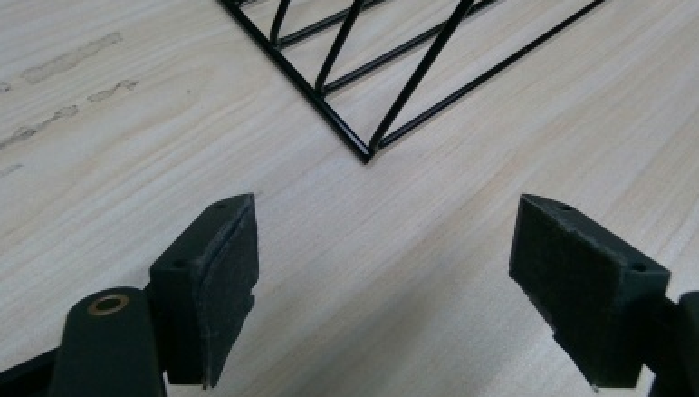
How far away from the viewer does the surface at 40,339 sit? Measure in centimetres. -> 11.4 centimeters.
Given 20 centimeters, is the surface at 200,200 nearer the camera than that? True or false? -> True.
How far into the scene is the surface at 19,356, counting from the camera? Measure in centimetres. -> 11.2 centimeters.
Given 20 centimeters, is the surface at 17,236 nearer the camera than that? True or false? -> True.
